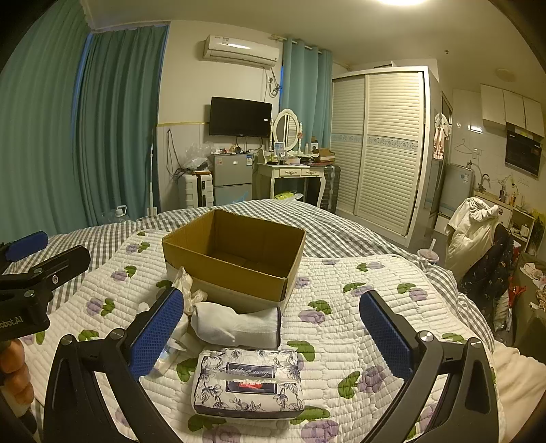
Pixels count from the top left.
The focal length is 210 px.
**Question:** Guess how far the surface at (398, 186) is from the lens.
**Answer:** 201.4 centimeters

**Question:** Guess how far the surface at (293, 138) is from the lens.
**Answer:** 248.1 centimeters

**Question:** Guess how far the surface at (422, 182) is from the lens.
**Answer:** 175.0 centimeters

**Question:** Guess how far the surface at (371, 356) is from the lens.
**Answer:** 24.8 centimeters

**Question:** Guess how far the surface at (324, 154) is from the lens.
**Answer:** 243.7 centimeters

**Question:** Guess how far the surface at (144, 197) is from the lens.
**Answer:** 191.9 centimeters

